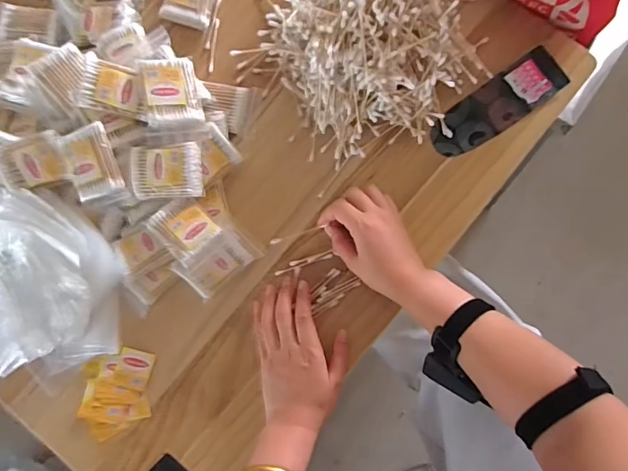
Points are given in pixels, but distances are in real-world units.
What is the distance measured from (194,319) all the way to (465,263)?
0.65 m

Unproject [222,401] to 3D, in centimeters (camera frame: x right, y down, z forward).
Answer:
(-10.3, 19.4, 51.8)

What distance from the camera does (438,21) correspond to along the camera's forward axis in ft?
1.67

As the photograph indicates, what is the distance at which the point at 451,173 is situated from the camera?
528 mm

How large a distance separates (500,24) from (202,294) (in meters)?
0.49

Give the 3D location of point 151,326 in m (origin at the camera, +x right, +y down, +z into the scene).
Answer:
(-0.185, 0.110, 0.546)

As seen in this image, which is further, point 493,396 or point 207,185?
point 207,185

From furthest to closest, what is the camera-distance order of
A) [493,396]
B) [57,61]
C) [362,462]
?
1. [362,462]
2. [57,61]
3. [493,396]

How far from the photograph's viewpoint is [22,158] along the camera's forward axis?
21.78 inches

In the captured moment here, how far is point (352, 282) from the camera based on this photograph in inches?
20.40

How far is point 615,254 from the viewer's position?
35.86 inches

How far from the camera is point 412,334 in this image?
569mm

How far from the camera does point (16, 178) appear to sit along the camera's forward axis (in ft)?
1.81

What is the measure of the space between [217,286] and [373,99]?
27.7 cm

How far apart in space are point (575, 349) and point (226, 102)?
851 millimetres

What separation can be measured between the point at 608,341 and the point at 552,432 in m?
0.73

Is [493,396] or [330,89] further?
[330,89]

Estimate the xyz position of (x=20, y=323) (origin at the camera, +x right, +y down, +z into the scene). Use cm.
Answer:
(-32.8, 10.5, 54.9)

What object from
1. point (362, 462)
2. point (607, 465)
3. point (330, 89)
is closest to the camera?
point (607, 465)

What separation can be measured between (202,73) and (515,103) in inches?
15.02

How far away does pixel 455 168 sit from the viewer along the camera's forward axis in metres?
0.53

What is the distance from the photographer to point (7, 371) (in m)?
0.56

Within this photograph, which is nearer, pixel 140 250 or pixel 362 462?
pixel 140 250
